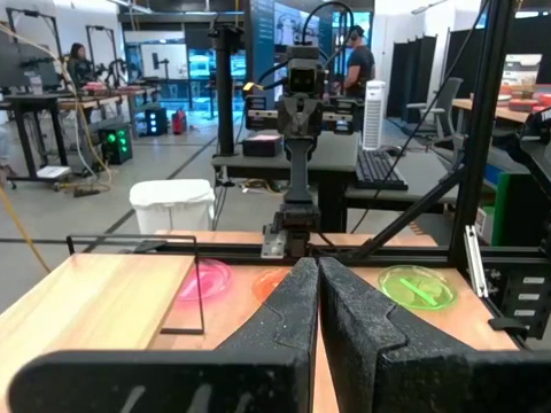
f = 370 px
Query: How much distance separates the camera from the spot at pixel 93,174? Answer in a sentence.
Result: The depth of the spot at pixel 93,174 is 422.2 centimetres.
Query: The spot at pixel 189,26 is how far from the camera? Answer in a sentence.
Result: From the viewpoint of this photo, the spot at pixel 189,26 is 515.9 centimetres away.
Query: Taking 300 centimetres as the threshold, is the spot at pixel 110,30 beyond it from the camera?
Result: Yes.
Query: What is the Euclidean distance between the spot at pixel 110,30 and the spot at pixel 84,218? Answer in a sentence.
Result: The 3D distance between the spot at pixel 110,30 and the spot at pixel 84,218 comes to 303.9 centimetres.
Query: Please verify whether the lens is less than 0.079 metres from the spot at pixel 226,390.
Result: Yes.
